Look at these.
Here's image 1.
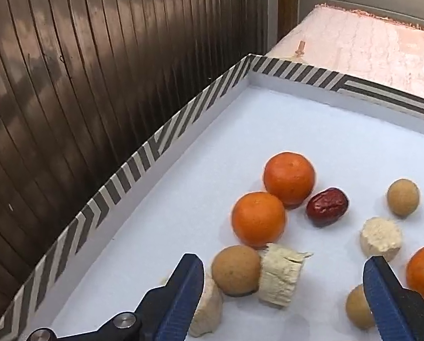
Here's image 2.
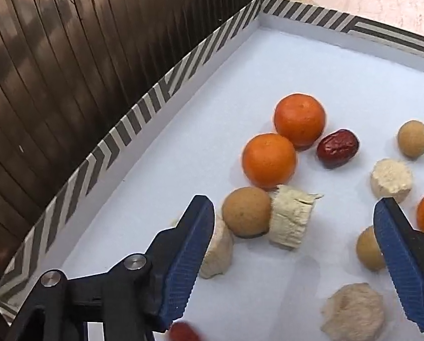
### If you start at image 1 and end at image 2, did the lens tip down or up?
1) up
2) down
2

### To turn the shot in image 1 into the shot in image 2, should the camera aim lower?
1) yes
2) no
1

